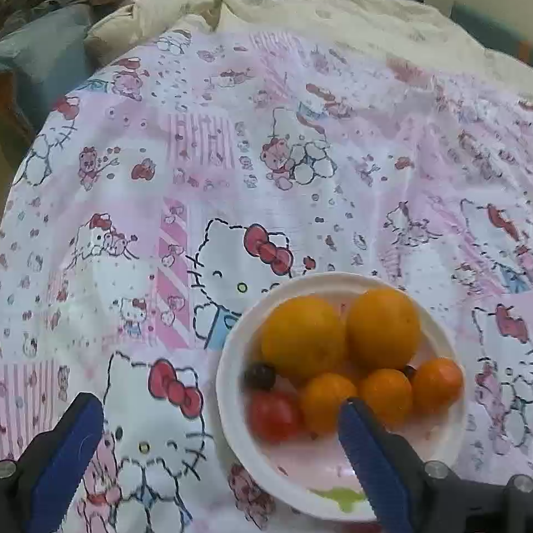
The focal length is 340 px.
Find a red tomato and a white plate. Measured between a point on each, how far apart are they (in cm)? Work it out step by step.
Red tomato: at (273, 413), depth: about 21.8 cm
White plate: at (298, 469), depth: about 21.3 cm
Offset across the image: about 4.5 cm
Depth offset = 21.8 - 21.3 = 0.5 cm
Straight-line distance = sqrt(offset across the image^2 + depth offset^2) = sqrt(4.5^2 + 0.5^2) = 4.5 cm
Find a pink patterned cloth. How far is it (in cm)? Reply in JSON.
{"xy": [209, 170], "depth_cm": 36.1}
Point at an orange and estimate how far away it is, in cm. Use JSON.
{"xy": [382, 318], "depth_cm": 22.6}
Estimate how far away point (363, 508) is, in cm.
18.0
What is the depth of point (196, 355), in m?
0.256
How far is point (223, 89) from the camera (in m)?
0.438
